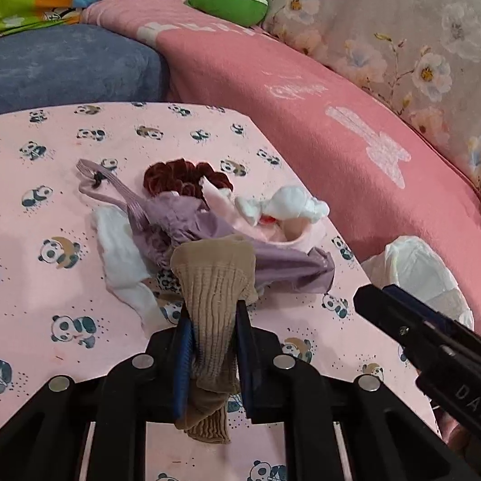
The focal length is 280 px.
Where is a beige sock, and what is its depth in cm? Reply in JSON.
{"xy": [216, 271], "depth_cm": 11.0}
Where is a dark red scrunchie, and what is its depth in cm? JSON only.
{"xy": [178, 175], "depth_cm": 26.5}
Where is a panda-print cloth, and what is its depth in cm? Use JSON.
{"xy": [7, 304], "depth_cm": 16.0}
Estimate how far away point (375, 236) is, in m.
0.44
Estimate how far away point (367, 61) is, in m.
0.77
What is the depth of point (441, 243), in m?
0.38
